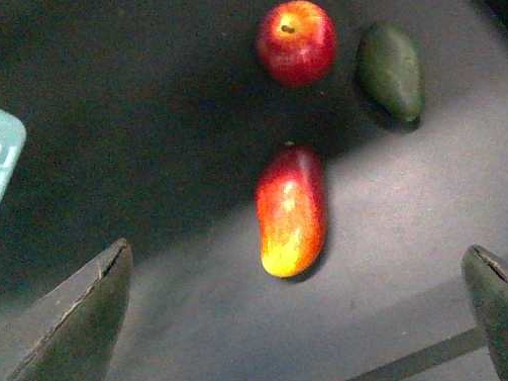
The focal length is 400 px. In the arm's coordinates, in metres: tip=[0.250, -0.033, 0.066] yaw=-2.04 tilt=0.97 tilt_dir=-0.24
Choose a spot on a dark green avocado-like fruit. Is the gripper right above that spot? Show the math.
Dark green avocado-like fruit: pixel (390, 70)
Spot straight below the gripper: (371, 317)
Gap right in the image ≈ 0.039 m
Gap up in the image ≈ 0.206 m
Image right, in the arm's axes = (cos(yaw), sin(yaw)) = (cos(-2.04), sin(-2.04)) = (-0.452, -0.892)
Image up, in the arm's axes = (-sin(yaw), cos(yaw)) = (0.892, -0.452)
Move = gap right · image right + gap up · image up = 0.039 · (-0.452, -0.892) + 0.206 · (0.892, -0.452) = (0.166, -0.128) m
Target = tip + move = (0.250, -0.033) + (0.166, -0.128) = (0.416, -0.161) m
Distance to move = √(0.166² + (-0.128)²) = 0.210 m
Lined up (within 0.02 m)? 0.210 ≥ 0.02, so no
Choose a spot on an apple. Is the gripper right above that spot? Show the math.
Apple: pixel (296, 41)
Spot straight below the gripper: (371, 317)
Gap right in the image ≈ -0.041 m
Gap up in the image ≈ 0.236 m
Image right, in the arm's axes = (cos(yaw), sin(yaw)) = (cos(-2.04), sin(-2.04)) = (-0.452, -0.892)
Image up, in the arm's axes = (-sin(yaw), cos(yaw)) = (0.892, -0.452)
Move = gap right · image right + gap up · image up = -0.041 · (-0.452, -0.892) + 0.236 · (0.892, -0.452) = (0.229, -0.070) m
Target = tip + move = (0.250, -0.033) + (0.229, -0.070) = (0.479, -0.103) m
Distance to move = √(0.229² + (-0.070)²) = 0.239 m
Lined up (within 0.02 m)? 0.239 ≥ 0.02, so no
